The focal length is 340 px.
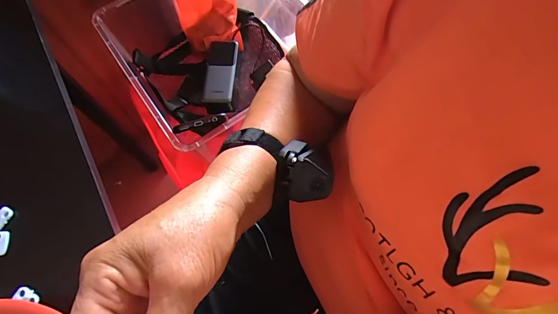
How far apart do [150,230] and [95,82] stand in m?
0.731

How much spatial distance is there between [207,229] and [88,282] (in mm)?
64

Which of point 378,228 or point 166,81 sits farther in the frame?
point 166,81

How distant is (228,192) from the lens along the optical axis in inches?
8.46

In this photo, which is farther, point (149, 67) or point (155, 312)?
point (149, 67)

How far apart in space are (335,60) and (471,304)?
0.564 feet

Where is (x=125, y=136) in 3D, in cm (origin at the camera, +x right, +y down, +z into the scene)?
(-36.0, -4.7, 78.1)

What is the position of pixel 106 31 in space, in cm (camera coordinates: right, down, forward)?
(-27.6, -20.0, 53.0)

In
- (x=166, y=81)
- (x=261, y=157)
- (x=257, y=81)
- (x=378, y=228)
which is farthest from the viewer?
(x=166, y=81)

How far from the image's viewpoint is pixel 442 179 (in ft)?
0.609

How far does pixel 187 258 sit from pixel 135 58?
52.9 centimetres

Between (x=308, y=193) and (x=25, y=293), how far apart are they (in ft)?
0.734

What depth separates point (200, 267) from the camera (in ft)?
0.584

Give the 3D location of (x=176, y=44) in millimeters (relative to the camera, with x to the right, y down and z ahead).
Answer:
(-203, -223, 663)

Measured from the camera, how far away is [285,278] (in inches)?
18.74

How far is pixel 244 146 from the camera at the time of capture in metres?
0.254

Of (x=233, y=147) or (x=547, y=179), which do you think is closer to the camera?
(x=547, y=179)

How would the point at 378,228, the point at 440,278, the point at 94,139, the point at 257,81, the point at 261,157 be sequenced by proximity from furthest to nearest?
the point at 94,139 > the point at 257,81 > the point at 261,157 > the point at 378,228 > the point at 440,278

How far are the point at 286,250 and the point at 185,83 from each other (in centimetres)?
37.0

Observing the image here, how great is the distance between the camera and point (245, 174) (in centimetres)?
23.1

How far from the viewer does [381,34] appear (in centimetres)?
19.5

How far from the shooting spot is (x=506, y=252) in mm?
168

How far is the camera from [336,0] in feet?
0.768
